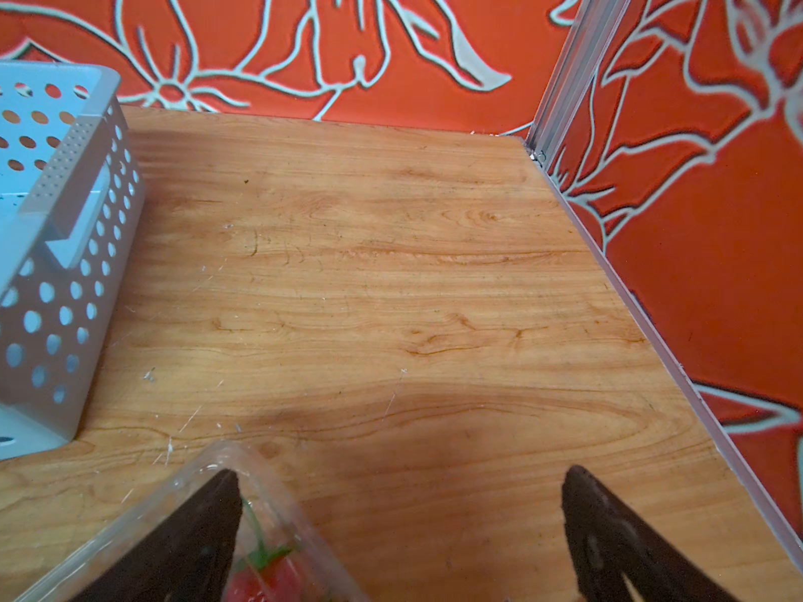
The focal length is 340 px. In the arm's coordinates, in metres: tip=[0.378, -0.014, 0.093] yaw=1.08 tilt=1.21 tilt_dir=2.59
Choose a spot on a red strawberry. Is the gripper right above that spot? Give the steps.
Red strawberry: at (264, 578)
Where the gripper would land: (379, 540)
Error right in the picture ≈ -0.047 m
Error up in the picture ≈ -0.014 m
Picture right, in the arm's axes = (cos(yaw), sin(yaw)) = (cos(1.08), sin(1.08)) = (0.471, 0.882)
Picture up, in the arm's axes = (-sin(yaw), cos(yaw)) = (-0.882, 0.471)
Move = error right · picture right + error up · picture up = -0.047 · (0.471, 0.882) + (-0.014) · (-0.882, 0.471) = (-0.010, -0.048) m
Target = tip + move = (0.378, -0.014) + (-0.010, -0.048) = (0.368, -0.062) m
Distance to move = √((-0.010)² + (-0.048)²) = 0.049 m
Lined up (within 0.02 m)? 0.049 ≥ 0.02, so no
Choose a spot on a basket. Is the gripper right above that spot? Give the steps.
Basket: at (60, 291)
Where the gripper would land: (379, 540)
Error right in the picture ≈ -0.157 m
Error up in the picture ≈ 0.078 m
Picture right, in the arm's axes = (cos(yaw), sin(yaw)) = (cos(1.08), sin(1.08)) = (0.471, 0.882)
Picture up, in the arm's axes = (-sin(yaw), cos(yaw)) = (-0.882, 0.471)
Move = error right · picture right + error up · picture up = -0.157 · (0.471, 0.882) + 0.078 · (-0.882, 0.471) = (-0.143, -0.102) m
Target = tip + move = (0.378, -0.014) + (-0.143, -0.102) = (0.235, -0.116) m
Distance to move = √((-0.143)² + (-0.102)²) = 0.176 m
Lined up (within 0.02 m)? 0.176 ≥ 0.02, so no
